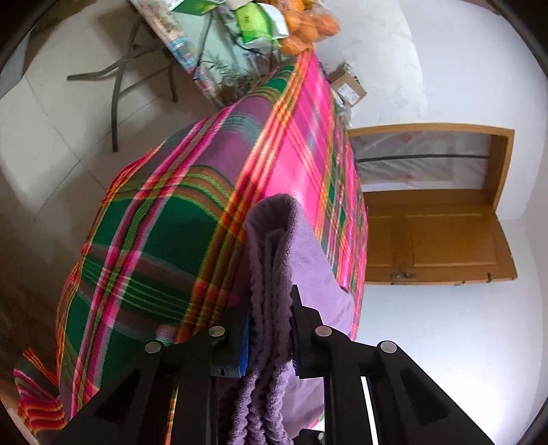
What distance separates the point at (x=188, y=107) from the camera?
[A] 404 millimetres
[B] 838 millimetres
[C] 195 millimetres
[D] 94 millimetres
B
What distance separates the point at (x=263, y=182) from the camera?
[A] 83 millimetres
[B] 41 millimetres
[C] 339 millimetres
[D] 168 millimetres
D
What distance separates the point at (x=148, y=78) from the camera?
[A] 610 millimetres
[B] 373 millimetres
A
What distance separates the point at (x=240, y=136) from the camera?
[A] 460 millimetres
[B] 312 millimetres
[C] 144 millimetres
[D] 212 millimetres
C
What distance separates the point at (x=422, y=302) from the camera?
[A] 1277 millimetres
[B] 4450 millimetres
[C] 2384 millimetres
A
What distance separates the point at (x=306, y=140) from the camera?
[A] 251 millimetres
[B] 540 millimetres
A
